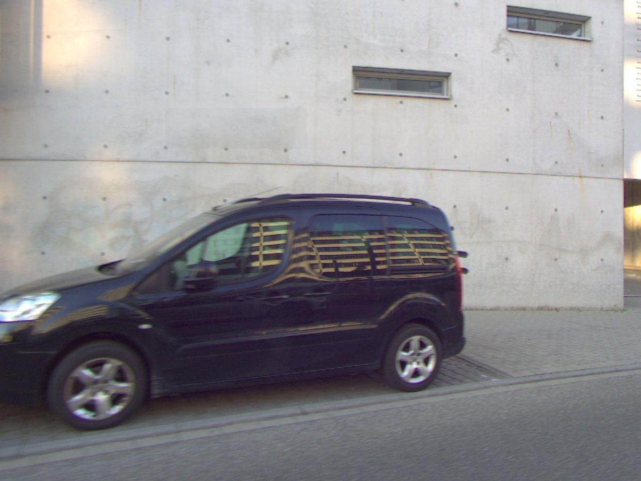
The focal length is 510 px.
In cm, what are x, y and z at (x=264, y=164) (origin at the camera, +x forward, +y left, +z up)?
(1027, 110, 145)

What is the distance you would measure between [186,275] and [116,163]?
23.8 ft

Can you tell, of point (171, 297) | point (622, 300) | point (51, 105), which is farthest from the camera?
point (622, 300)

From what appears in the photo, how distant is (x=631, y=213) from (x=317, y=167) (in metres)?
18.5

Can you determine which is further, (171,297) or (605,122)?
(605,122)

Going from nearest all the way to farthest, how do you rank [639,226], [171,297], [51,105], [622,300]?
[171,297]
[51,105]
[622,300]
[639,226]

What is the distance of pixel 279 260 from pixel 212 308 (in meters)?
0.70

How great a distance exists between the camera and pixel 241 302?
14.2ft

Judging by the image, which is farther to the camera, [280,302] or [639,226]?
[639,226]

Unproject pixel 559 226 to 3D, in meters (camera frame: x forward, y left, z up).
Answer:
(10.85, -5.22, 0.30)

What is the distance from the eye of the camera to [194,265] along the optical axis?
162 inches

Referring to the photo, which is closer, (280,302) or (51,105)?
(280,302)

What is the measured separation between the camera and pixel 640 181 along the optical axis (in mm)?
21971

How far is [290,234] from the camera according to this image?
14.7 feet

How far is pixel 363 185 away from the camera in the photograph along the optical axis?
1035 cm

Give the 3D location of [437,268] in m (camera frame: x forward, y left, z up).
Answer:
(4.89, -1.13, -0.26)

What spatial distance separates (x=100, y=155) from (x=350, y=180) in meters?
4.90

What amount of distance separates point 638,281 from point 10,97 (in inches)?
723

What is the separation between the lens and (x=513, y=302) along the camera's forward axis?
1066 centimetres

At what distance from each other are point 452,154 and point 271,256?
6.29 meters

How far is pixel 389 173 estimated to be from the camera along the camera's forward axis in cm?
1037

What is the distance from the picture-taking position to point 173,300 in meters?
4.04

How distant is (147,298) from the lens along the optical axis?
13.5ft
